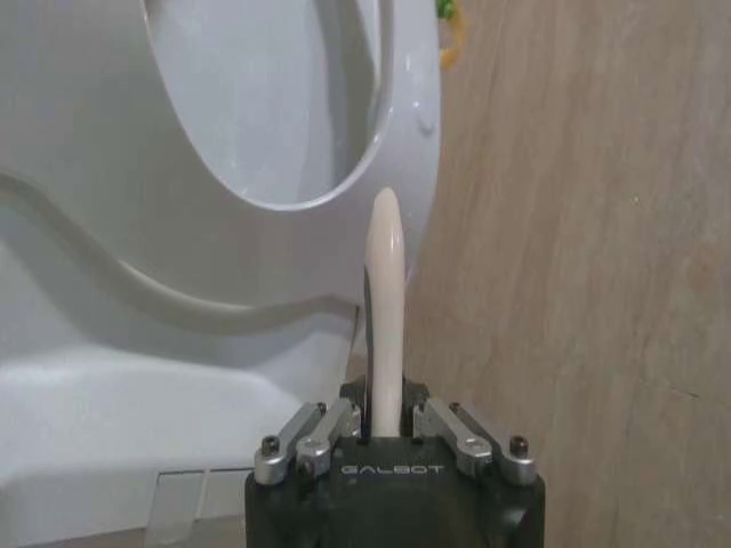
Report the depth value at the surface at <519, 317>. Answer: About 0.62 m.
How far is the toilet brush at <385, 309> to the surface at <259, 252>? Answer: Close to 0.16 m.
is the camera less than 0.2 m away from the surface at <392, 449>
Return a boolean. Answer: true
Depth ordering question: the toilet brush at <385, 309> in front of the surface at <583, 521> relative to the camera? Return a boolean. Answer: true
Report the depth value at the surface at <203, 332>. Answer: It's roughly 0.30 m from the lens.
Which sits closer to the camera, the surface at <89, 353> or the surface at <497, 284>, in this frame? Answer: the surface at <89, 353>
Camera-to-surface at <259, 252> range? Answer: About 0.29 m.
